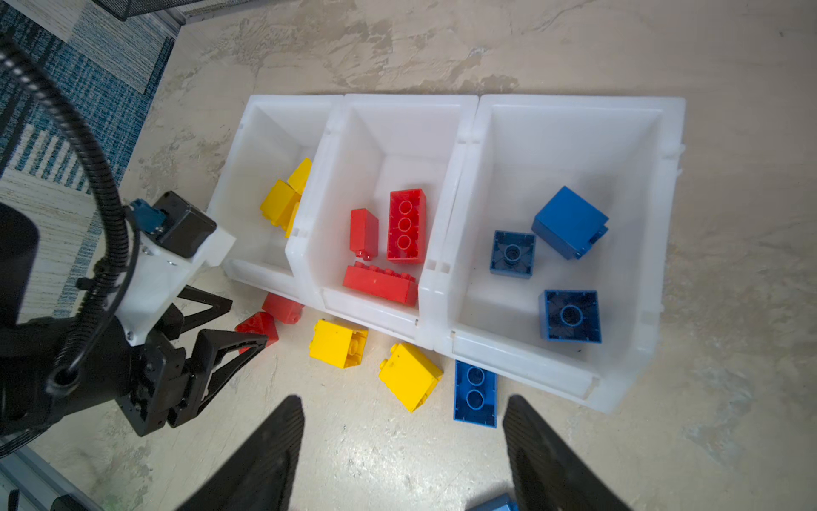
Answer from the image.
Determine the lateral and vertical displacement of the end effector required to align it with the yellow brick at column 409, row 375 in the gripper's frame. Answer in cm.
0.4 right, then 9.7 down
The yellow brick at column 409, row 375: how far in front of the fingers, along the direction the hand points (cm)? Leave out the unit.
10.4
